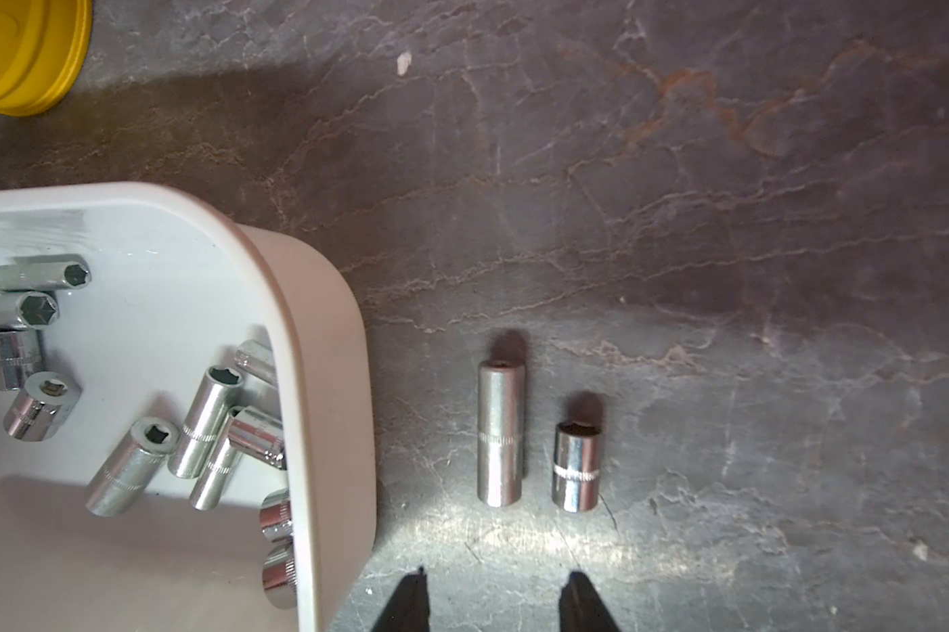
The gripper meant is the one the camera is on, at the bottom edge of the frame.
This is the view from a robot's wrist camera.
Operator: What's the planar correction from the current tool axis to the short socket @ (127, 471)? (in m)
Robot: The gripper should go 0.160 m to the left and 0.048 m down.
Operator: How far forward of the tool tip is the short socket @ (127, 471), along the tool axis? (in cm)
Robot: 9.3 cm from the fingertips.
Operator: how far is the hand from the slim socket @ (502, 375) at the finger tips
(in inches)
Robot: I estimate 3.0 in.
